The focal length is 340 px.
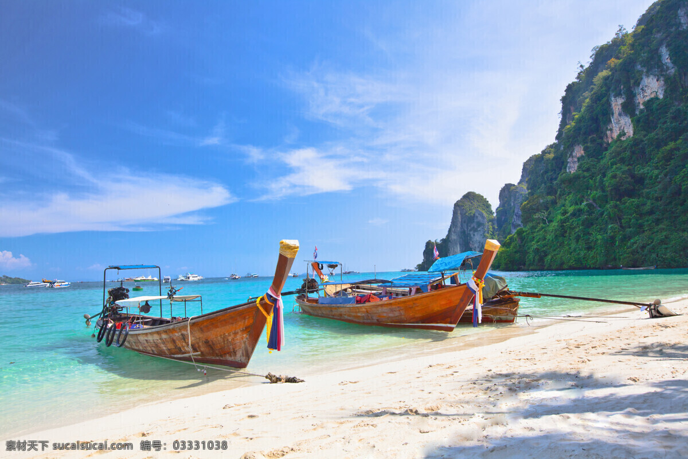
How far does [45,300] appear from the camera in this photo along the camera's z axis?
35062 mm

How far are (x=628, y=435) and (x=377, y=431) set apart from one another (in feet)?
6.56

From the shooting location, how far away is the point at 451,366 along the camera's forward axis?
6.20 m

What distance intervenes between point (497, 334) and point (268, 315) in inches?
276

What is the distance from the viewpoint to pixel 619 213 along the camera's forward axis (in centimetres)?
4438

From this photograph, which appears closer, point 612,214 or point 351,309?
point 351,309

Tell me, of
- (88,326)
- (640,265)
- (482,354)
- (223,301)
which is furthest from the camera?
(640,265)

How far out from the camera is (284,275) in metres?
6.34

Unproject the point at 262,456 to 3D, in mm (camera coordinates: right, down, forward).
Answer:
(-740, 2053, 3064)

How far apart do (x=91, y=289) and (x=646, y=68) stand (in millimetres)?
93894

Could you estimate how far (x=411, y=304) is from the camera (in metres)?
11.3

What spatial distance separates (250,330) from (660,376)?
6509mm

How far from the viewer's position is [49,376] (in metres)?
8.18

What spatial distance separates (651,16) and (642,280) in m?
48.8

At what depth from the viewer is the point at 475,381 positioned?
484 cm

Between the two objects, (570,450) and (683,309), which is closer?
(570,450)

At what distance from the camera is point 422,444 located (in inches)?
113

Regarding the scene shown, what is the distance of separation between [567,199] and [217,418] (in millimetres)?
62921

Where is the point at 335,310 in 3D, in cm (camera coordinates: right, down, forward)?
(-36, 352, 1470)

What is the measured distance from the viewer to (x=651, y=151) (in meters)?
43.4

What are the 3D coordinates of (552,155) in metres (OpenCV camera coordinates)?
(44.95, -16.01, 73.00)

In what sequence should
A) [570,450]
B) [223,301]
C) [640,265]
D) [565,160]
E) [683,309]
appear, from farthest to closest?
[565,160], [640,265], [223,301], [683,309], [570,450]

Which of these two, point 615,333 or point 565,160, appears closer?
point 615,333
